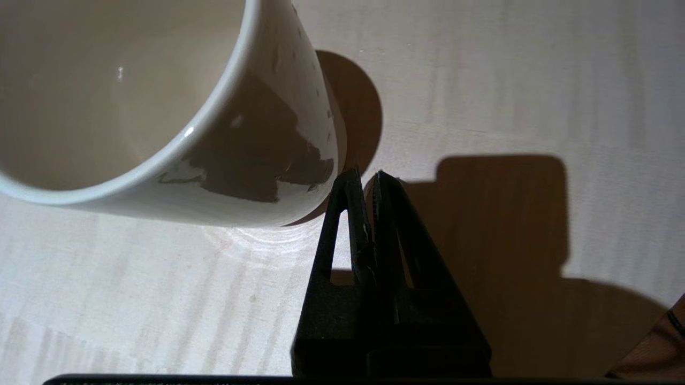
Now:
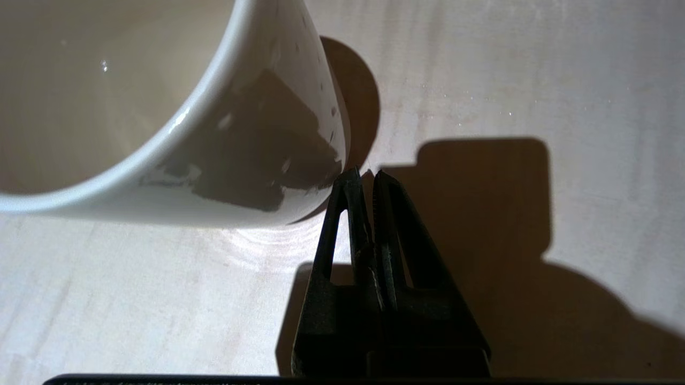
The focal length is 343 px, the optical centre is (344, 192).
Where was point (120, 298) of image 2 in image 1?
[28, 231]
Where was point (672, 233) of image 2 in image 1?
[451, 131]
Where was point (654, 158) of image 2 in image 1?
[439, 71]
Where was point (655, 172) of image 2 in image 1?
[439, 83]
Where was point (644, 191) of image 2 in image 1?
[431, 99]
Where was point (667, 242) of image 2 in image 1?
[447, 139]
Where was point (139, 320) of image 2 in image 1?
[42, 247]
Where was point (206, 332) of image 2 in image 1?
[95, 252]
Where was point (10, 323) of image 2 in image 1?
out of view
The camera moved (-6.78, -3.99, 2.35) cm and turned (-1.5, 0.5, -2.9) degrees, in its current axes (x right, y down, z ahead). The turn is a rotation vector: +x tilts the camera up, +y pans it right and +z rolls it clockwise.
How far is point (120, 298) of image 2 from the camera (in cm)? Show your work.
Same point in image 1: (28, 231)
Lens distortion: small
With the camera's turn undone = (28, 231) rotated by (1.5, -0.5, 2.9) degrees = (22, 206)
Parallax in x = 22 - 120 = -98 px
Pixels from centre = 22 - 344 = -322 px
Depth = (focal length * move right - pixels from centre * move ahead) / parallax = (343 * (-6.78) - (-322) * 2.35) / (-98) = (-2325.54 - (-756.7)) / (-98) = -1568.84 / (-98) = 16.0 cm
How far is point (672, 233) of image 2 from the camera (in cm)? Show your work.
Same point in image 1: (451, 131)
Lens distortion: small
With the camera's turn undone = (451, 131) rotated by (1.5, -0.5, 2.9) degrees = (451, 127)
Parallax in x = 451 - 672 = -221 px
Pixels from centre = 451 - 344 = 107 px
Depth = (focal length * move right - pixels from centre * move ahead) / parallax = (343 * (-6.78) - 107 * 2.35) / (-221) = (-2325.54 - 251.45) / (-221) = -2576.99 / (-221) = 11.7 cm
